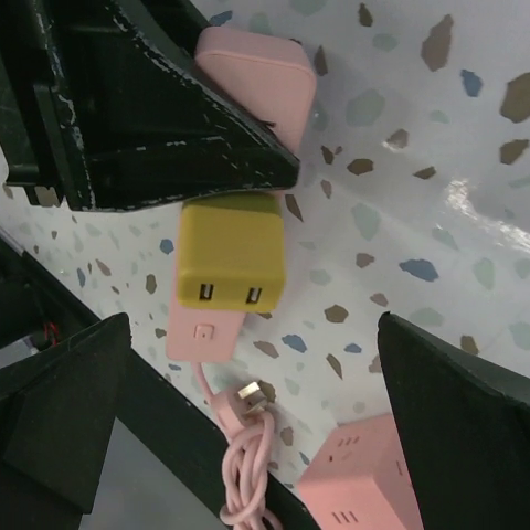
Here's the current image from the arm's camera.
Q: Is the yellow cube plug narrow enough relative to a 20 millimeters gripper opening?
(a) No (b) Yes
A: a
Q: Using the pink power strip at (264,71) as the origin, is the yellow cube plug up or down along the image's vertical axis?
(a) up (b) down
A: b
